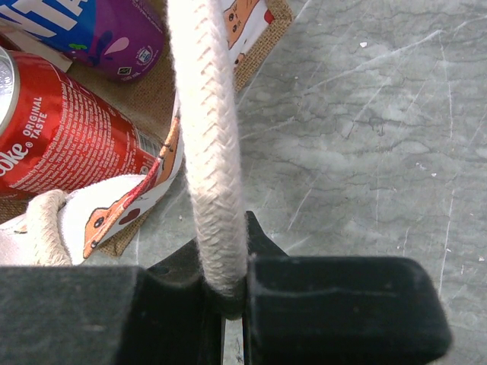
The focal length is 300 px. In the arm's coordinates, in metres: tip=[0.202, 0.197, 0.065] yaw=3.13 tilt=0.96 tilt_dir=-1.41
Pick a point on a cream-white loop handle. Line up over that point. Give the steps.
Cream-white loop handle: pixel (203, 68)
Where the gripper would land: (264, 209)
Offset right in the picture ≈ 0.021 m (as if seen from straight overhead; perspective puts the point's pixel left of the landing spot)
Offset up in the picture ≈ 0.029 m
Picture right, in the arm's axes = (cos(yaw), sin(yaw)) = (cos(3.13), sin(3.13)) = (-1.000, 0.012)
Picture up, in the arm's axes = (-sin(yaw), cos(yaw)) = (-0.012, -1.000)
Move = offset right × picture right + offset up × picture up = 0.021 × (-1.000, 0.012) + 0.029 × (-0.012, -1.000) = (-0.021, -0.029) m
New position = tip + move = (0.202, 0.197) + (-0.021, -0.029) = (0.181, 0.168) m
Length of the move = √((-0.021)² + (-0.029)²) = 0.036 m
Lined up before the move (within 0.02 m)? 0.036 ≥ 0.02, so no
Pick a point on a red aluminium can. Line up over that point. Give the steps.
Red aluminium can: pixel (65, 141)
Where the gripper would land: (264, 209)
Offset right in the picture ≈ -0.071 m
Offset up in the picture ≈ 0.033 m
Picture right, in the arm's axes = (cos(yaw), sin(yaw)) = (cos(3.13), sin(3.13)) = (-1.000, 0.012)
Picture up, in the arm's axes = (-sin(yaw), cos(yaw)) = (-0.012, -1.000)
Move = offset right × picture right + offset up × picture up = -0.071 × (-1.000, 0.012) + 0.033 × (-0.012, -1.000) = (0.071, -0.034) m
New position = tip + move = (0.202, 0.197) + (0.071, -0.034) = (0.273, 0.163) m
Length of the move = √(0.071² + (-0.034)²) = 0.079 m
Lined up before the move (within 0.02 m)? 0.079 ≥ 0.02, so no
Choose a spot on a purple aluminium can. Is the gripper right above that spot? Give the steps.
Purple aluminium can: pixel (114, 36)
Where the gripper would land: (264, 209)
Offset right in the picture ≈ -0.085 m
Offset up in the picture ≈ 0.108 m
Picture right, in the arm's axes = (cos(yaw), sin(yaw)) = (cos(3.13), sin(3.13)) = (-1.000, 0.012)
Picture up, in the arm's axes = (-sin(yaw), cos(yaw)) = (-0.012, -1.000)
Move = offset right × picture right + offset up × picture up = -0.085 × (-1.000, 0.012) + 0.108 × (-0.012, -1.000) = (0.084, -0.109) m
New position = tip + move = (0.202, 0.197) + (0.084, -0.109) = (0.286, 0.088) m
Length of the move = √(0.084² + (-0.109)²) = 0.138 m
Lined up (within 0.02 m)? 0.138 ≥ 0.02, so no
